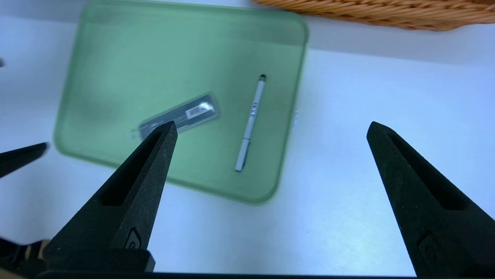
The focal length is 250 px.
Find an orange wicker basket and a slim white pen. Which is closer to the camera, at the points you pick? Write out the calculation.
Orange wicker basket: at (413, 14), depth ~ 24.4 cm
Slim white pen: at (246, 138), depth ~ 34.9 cm
Compare the depths: 24.4 < 34.9
Answer: orange wicker basket
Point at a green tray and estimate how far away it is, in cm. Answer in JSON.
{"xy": [162, 52], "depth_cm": 39.3}
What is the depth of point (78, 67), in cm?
42.5
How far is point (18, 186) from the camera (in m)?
0.436
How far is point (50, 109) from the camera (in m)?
0.434
